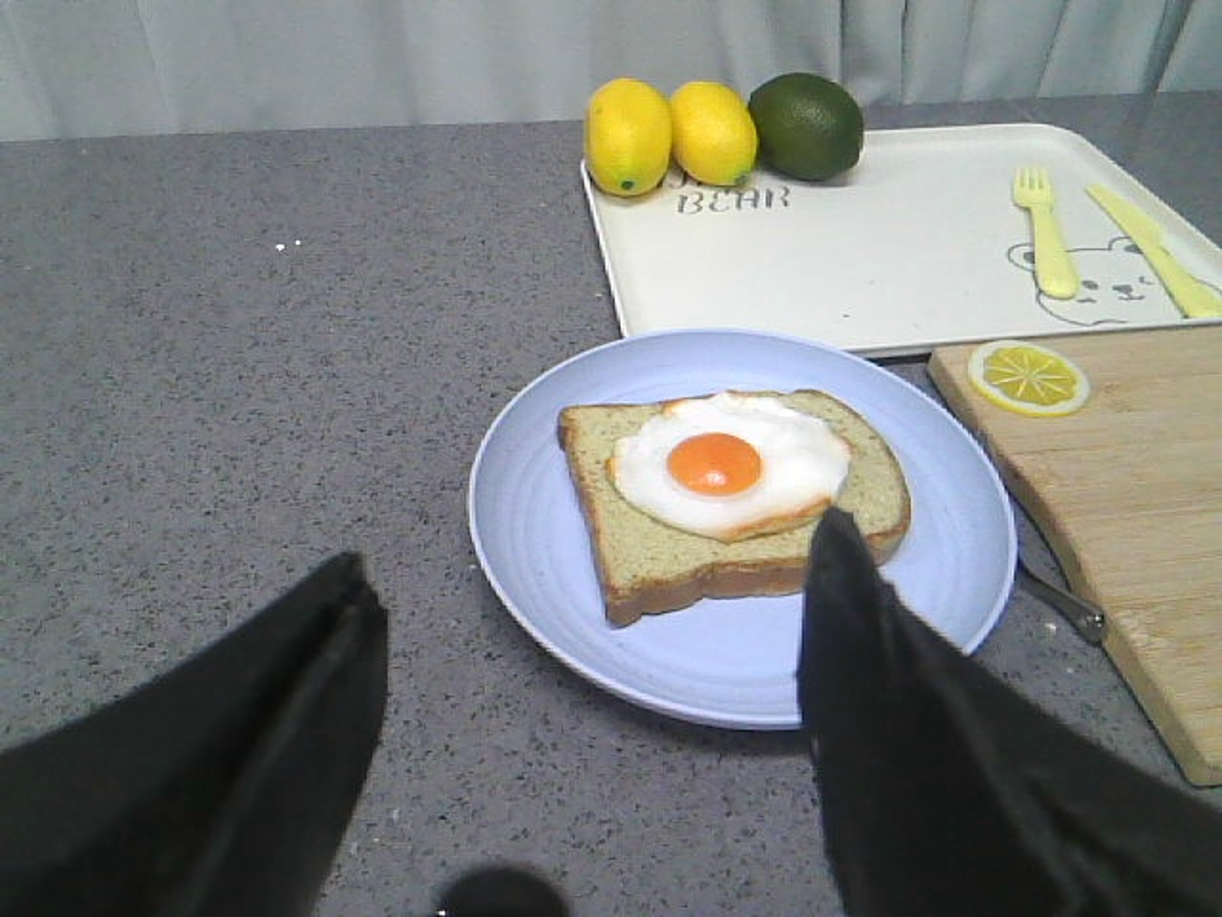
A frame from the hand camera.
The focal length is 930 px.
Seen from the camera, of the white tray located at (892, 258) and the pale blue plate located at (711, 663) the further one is the white tray.
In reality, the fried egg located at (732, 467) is 9 cm wide.
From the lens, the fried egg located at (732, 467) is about 40 cm away.
